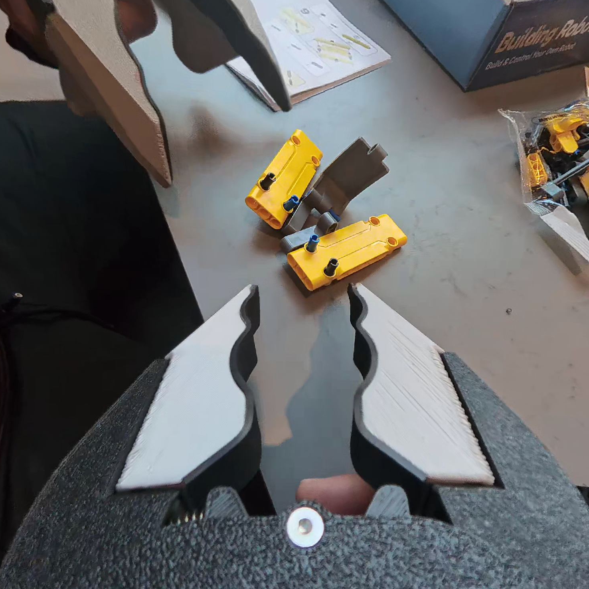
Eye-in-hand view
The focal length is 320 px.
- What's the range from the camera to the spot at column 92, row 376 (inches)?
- About 9.5 in.
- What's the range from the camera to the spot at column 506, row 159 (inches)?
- About 9.7 in.
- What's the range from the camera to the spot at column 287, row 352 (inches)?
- About 6.2 in.
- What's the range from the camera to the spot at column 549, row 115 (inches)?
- About 9.7 in.
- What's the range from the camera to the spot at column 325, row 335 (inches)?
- About 6.5 in.
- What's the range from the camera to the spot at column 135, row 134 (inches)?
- About 5.9 in.
